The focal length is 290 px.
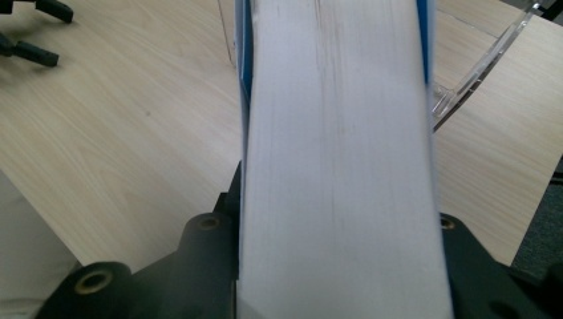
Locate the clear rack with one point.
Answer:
(478, 67)

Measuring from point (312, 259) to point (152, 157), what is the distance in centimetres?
29.9

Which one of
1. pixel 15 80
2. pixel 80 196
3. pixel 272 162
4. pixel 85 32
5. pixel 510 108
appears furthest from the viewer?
pixel 85 32

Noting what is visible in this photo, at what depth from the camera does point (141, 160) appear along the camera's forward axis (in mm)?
319

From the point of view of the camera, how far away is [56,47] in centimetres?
39.3

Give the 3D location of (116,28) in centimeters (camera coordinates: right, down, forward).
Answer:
(-23.3, -18.4, 40.4)

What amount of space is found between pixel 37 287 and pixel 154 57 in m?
0.333

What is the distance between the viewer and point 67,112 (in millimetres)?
348

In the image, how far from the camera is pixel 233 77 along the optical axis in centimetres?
36.2

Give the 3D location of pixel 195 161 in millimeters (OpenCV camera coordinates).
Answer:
(-93, 3, 317)

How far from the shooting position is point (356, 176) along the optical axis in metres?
0.068

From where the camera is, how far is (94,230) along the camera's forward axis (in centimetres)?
28.9

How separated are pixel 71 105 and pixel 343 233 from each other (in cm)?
40.5

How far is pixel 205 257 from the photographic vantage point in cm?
6.8

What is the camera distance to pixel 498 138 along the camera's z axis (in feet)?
1.064

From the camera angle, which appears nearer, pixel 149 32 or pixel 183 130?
pixel 183 130

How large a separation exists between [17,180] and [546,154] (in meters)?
0.581

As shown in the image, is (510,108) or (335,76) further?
(510,108)
